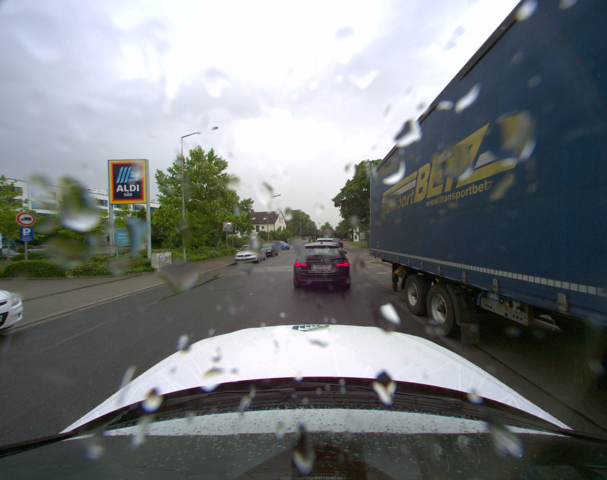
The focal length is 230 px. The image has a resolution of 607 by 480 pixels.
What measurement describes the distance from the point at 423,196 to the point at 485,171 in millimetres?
1452

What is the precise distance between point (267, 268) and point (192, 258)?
676 centimetres

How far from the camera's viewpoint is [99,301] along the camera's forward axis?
656 centimetres

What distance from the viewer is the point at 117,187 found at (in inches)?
505

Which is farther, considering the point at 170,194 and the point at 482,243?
the point at 170,194

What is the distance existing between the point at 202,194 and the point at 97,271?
44.2 feet

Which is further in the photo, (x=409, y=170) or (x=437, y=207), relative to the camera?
(x=409, y=170)

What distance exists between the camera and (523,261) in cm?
207

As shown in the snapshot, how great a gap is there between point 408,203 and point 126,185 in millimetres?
14998

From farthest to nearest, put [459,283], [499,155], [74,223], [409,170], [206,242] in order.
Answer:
[74,223] → [206,242] → [409,170] → [459,283] → [499,155]

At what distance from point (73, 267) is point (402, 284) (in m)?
13.6

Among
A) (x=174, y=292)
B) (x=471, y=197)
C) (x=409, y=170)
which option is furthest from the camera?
(x=174, y=292)

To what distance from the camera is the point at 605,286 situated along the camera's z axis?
149cm

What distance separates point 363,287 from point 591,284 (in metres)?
4.83

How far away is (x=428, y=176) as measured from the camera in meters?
3.82

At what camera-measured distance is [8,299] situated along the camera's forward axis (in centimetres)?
416

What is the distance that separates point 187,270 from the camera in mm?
13128

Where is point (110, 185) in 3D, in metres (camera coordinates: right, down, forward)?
(-11.13, -2.95, 12.82)

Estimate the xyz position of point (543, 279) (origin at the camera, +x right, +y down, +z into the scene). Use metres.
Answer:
(1.97, 0.34, 1.89)

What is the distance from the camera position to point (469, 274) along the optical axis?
280cm

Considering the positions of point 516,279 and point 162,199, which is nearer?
point 516,279

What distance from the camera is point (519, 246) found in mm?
2130

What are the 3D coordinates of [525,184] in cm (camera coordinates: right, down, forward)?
(195, -48, 204)
